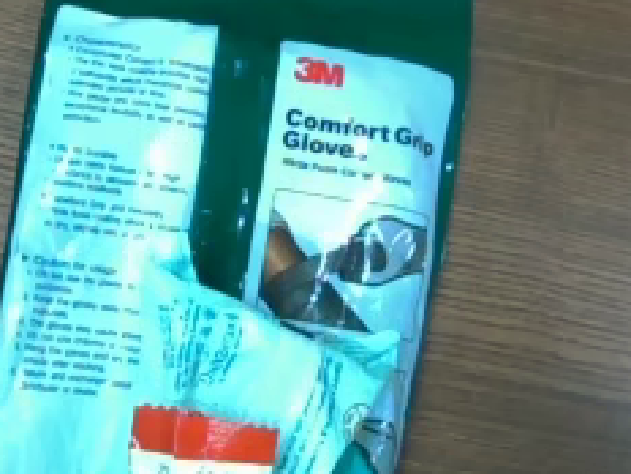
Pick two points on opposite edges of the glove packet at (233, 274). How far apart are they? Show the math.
True size ~ 12.7 cm
Edge pixels: (6, 235), (424, 308)
Size in the image = sqrt((424 - 6)**2 + (308 - 235)**2) = 424 px
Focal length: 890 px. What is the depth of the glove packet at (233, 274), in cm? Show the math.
Distance from the camera = focal length * true size / size in the image = 890 * 12.7 / 424 = 26.7 cm
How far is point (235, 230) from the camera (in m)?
0.265
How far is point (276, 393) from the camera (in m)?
0.223
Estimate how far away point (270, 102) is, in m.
0.273
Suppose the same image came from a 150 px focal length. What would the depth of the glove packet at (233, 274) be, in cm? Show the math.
Distance from the camera = focal length * true size / size in the image = 150 * 12.7 / 424 = 4.5 cm
